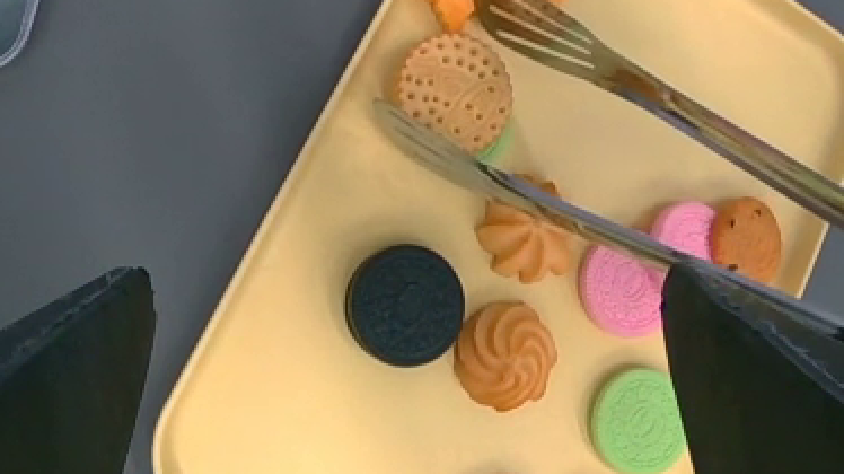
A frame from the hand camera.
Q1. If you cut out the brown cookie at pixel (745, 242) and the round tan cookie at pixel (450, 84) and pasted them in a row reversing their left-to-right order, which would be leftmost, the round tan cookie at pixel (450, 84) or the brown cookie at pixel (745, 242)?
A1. the brown cookie

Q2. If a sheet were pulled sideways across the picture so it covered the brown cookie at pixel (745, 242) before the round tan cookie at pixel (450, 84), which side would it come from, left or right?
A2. right

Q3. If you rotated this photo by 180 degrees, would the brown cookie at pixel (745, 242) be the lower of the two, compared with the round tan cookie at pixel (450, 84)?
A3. no

